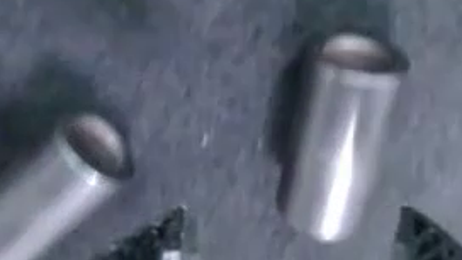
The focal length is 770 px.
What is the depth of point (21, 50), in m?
0.148
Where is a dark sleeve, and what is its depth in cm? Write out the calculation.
Position in the image: (338, 135)
Endpoints: (308, 233), (364, 35)
Apparent span = √((364 - 308)² + (233 - 35)²) = 206 px
Real span ≈ 3.9 cm
Distance = focal length · real span / apparent span = 770 · 3.9 / 206 = 14.6 cm
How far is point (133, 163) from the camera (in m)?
0.159
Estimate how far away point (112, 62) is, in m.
0.148
